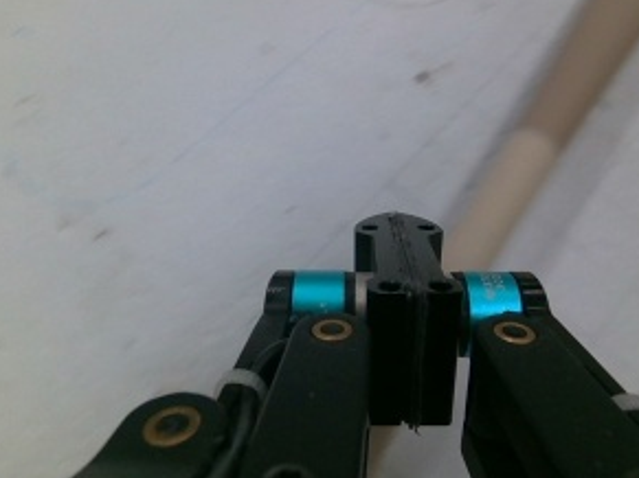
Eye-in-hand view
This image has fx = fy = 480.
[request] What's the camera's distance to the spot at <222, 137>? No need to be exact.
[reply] about 16 cm
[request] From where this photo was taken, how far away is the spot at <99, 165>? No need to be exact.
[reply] about 16 cm
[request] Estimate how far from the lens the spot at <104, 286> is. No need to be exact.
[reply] about 14 cm
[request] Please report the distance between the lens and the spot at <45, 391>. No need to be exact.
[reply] about 13 cm
